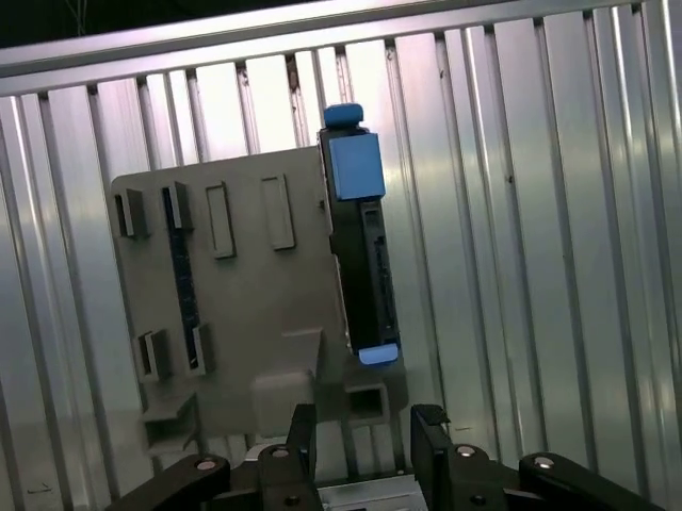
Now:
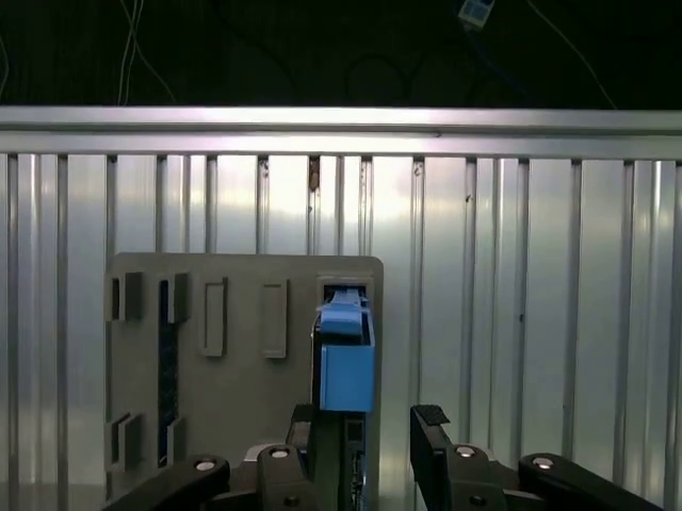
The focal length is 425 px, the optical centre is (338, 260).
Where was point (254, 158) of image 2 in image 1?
[231, 65]
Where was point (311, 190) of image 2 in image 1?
[292, 90]
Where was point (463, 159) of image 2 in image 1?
[431, 35]
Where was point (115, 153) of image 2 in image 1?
[95, 83]
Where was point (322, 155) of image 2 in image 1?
[297, 52]
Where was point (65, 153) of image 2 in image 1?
[44, 91]
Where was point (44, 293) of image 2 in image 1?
[48, 231]
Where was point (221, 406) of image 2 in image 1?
[239, 307]
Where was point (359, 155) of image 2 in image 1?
[332, 47]
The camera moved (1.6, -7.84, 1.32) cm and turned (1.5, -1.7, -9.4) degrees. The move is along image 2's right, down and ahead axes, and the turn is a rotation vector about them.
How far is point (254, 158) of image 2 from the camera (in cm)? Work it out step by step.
In image 1: (231, 65)
Lens distortion: small
Without the rotation = (231, 65) rotated by (-1.5, 1.7, 9.4) degrees = (277, 66)
Disparity in y = 66 - 158 = -92 px
Pixels from centre = 66 - 260 = -194 px
Depth = (focal length * move down - pixels from centre * move ahead) / disparity = (425 * (-7.84) - (-194) * 1.32) / (-92) = (-3332 - (-256.08)) / (-92) = -3075.92 / (-92) = 33.4 cm
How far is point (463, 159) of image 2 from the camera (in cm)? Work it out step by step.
In image 1: (431, 35)
Lens distortion: small
Without the rotation = (431, 35) rotated by (-1.5, 1.7, 9.4) degrees = (478, 66)
Disparity in y = 66 - 159 = -93 px
Pixels from centre = 66 - 260 = -194 px
Depth = (focal length * move down - pixels from centre * move ahead) / disparity = (425 * (-7.84) - (-194) * 1.32) / (-93) = (-3332 - (-256.08)) / (-93) = -3075.92 / (-93) = 33.1 cm
